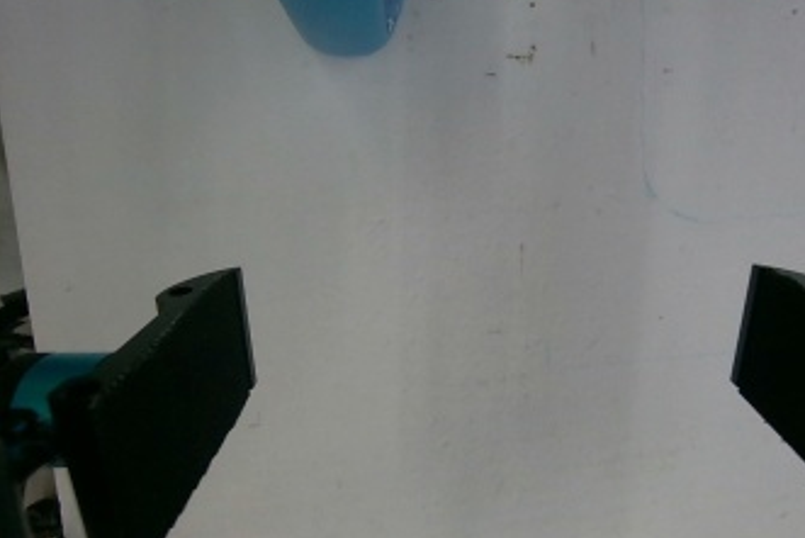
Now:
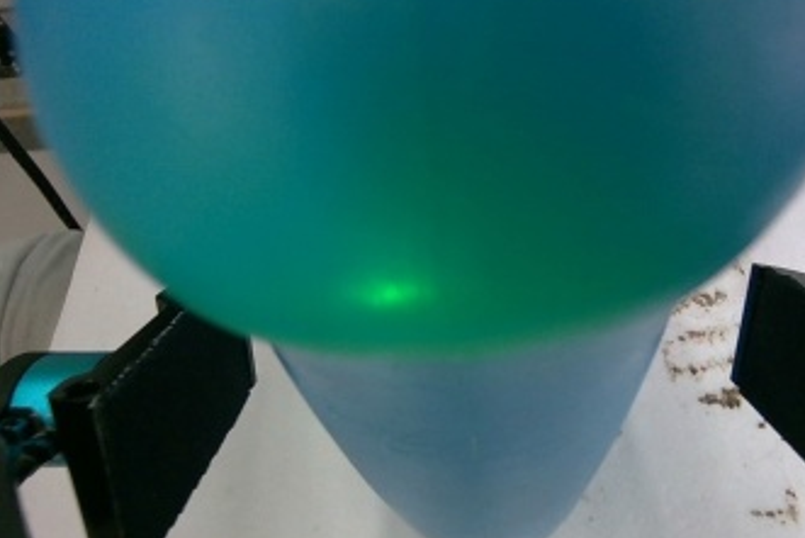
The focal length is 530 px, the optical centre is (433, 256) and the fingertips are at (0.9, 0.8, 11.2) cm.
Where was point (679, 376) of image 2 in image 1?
out of view
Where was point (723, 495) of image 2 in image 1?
[494, 44]
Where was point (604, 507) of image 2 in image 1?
[421, 43]
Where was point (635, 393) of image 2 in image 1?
out of view
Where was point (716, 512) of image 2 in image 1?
[487, 53]
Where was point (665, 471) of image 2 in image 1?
[463, 26]
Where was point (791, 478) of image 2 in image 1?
[537, 39]
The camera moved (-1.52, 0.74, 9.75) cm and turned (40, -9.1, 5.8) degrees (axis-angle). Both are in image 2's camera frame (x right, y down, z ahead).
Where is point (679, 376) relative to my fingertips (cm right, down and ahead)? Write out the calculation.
In image 1: out of view, so can't triangulate
Estimated depth ≈ 17.3 cm
Right of the camera = (x − centre x) × depth / focal length = (679 − 433) × 17.3 / 530 = 8.0 cm
Down from the camera = (y − centre y) × depth / focal length = (376 − 256) × 17.3 / 530 = 3.9 cm
Offset = (right, down, depth) − fingertips = (8.0, 3.9, 17.3) − (0.9, 0.8, 11.2) = (7.1, 3.1, 6.1) cm
Between the fingers? no
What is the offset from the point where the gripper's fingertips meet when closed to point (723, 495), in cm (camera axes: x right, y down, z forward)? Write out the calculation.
In image 1: (494, 44)
Lens distortion: small
Without the rotation = (494, 44) rotated by (-40, 9.1, -5.8) degrees = (579, 420)
Disparity in x = 579 − 723 = -144 px
Pixels from centre = 579 − 433 = 146 px
Depth = (focal length × move right − pixels from centre × move ahead) / disparity = (530 × (-1.52) − 146 × 9.75) / (-144) = (-805.6 − 1423.5) / (-144) = -2229.1 / (-144) = 15.5 cm
Right of the camera ≈ 8.6 cm
Down from the camera ≈ 7.1 cm
Offset = (right, down, depth) − fingertips = (8.6, 7.1, 15.5) − (0.9, 0.8, 11.2) = (7.7, 6.3, 4.3) cm
Between the fingers? no
